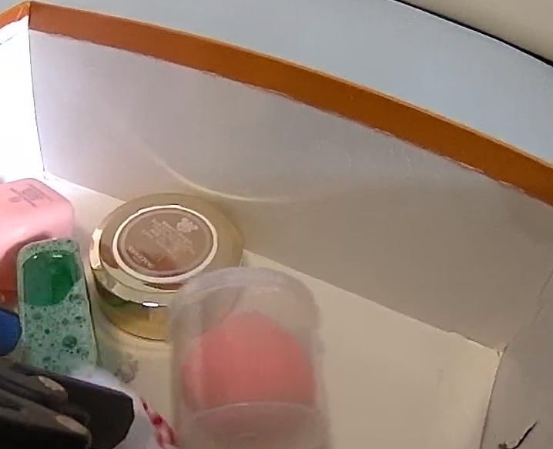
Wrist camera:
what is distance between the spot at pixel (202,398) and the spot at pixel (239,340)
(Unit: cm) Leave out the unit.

2.5

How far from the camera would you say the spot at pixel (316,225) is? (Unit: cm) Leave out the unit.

28.2

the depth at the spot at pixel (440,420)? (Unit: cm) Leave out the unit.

25.0

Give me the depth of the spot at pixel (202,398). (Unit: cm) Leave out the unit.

19.6

